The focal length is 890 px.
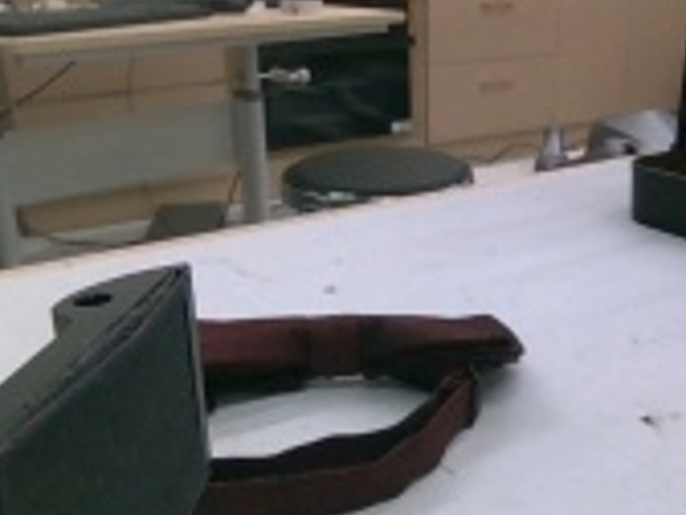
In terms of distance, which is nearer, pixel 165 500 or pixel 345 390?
pixel 165 500

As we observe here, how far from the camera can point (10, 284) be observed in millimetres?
396

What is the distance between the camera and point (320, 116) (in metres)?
2.902

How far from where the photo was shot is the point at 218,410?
28.0 centimetres

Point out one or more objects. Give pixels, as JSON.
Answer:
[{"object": "dark red bow tie", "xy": [336, 345]}]

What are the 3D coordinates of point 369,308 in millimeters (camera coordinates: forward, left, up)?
(350, -12, -20)

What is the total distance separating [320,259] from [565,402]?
165 millimetres

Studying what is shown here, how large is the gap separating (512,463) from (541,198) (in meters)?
0.268

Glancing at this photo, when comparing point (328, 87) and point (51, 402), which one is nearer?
point (51, 402)

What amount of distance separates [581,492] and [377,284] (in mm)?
166

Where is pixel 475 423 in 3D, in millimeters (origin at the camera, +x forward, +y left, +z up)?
(261, -40, -49)

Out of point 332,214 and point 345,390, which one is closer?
point 345,390

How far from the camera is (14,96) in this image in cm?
238.1

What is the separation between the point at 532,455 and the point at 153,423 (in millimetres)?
179

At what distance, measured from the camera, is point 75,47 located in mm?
1381

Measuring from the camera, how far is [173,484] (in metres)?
0.086

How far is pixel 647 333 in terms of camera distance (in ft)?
1.029

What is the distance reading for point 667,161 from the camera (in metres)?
0.458
